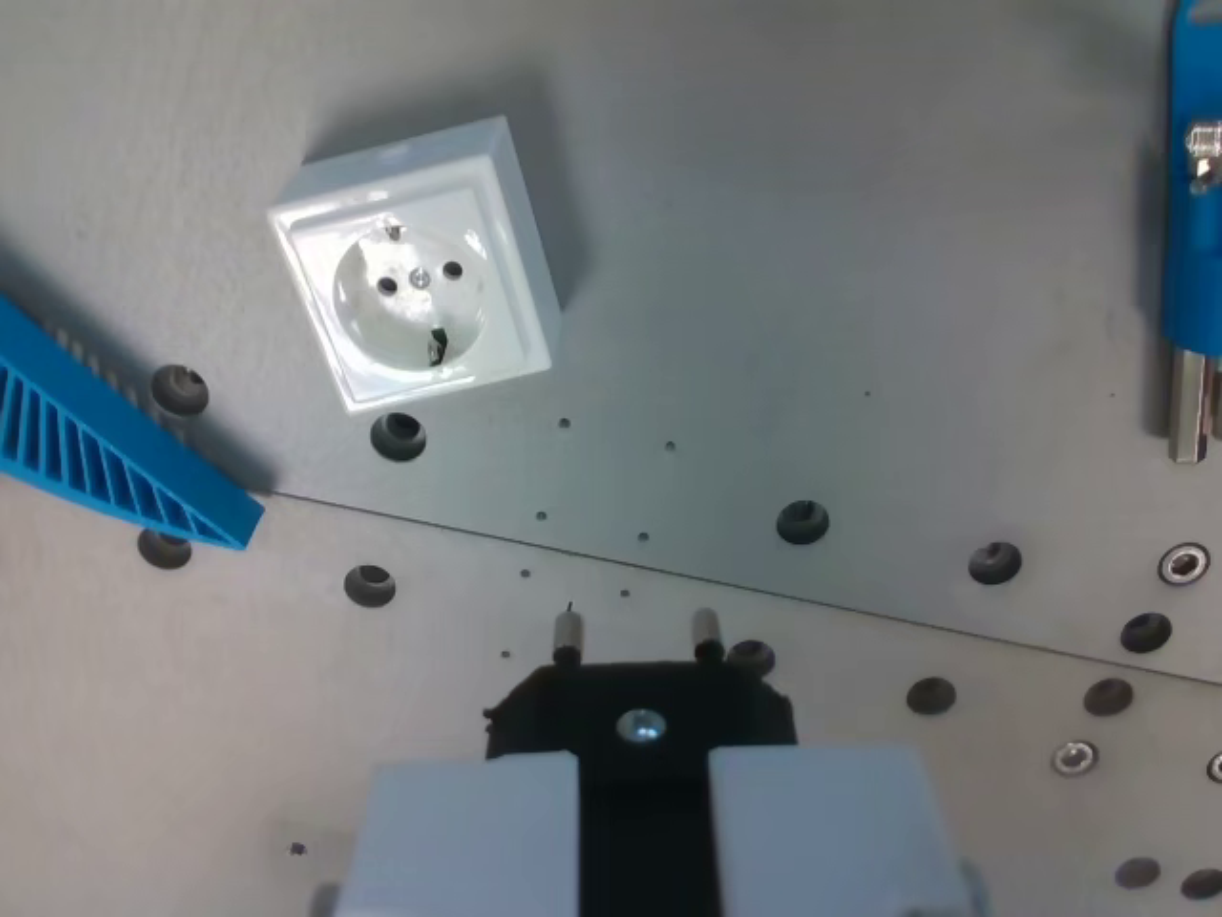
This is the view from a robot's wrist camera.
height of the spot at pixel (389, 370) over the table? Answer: 4.9 cm
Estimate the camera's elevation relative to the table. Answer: 34.2 cm
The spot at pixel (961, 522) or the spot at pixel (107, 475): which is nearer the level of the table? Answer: The spot at pixel (961, 522)
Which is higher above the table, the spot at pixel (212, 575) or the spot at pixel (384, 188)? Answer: The spot at pixel (384, 188)
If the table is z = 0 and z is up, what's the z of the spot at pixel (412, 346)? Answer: 4.0 cm
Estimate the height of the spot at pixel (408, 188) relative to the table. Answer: 4.8 cm
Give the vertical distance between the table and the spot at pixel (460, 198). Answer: 4.8 cm
